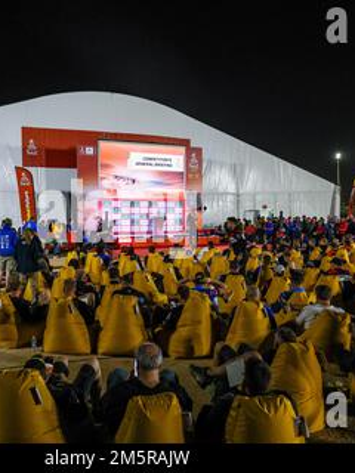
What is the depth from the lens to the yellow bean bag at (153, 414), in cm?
291.9
